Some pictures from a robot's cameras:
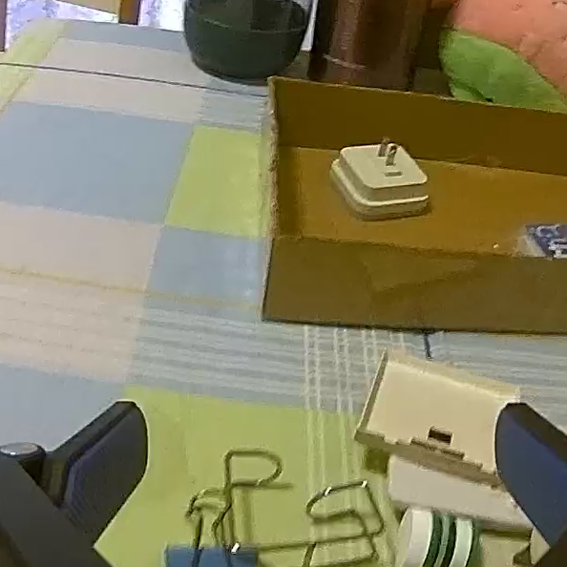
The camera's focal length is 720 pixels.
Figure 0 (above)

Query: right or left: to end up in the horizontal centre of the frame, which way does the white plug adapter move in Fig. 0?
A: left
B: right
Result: A: left
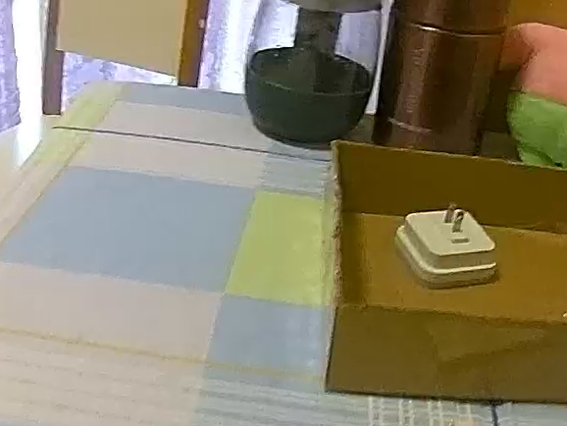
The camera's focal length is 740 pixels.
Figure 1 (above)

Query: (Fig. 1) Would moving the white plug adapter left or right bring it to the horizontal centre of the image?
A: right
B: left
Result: B: left
